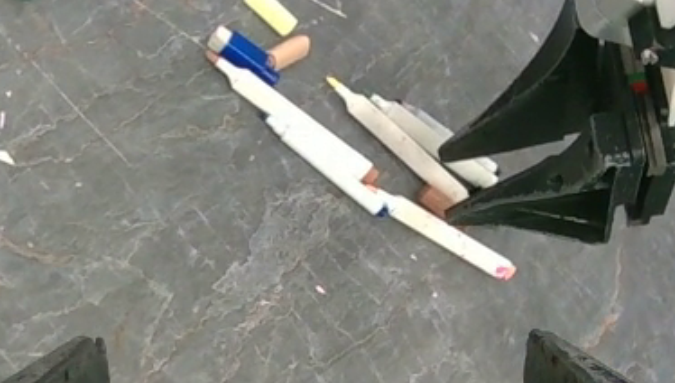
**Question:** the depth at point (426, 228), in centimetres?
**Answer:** 44.6 centimetres

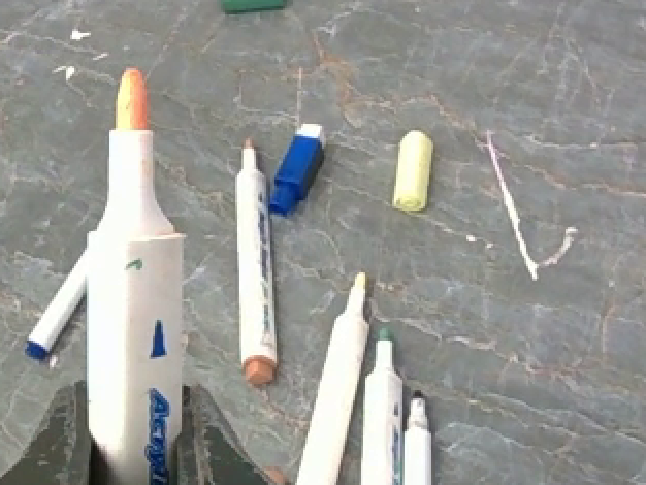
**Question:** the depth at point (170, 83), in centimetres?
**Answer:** 41.9 centimetres

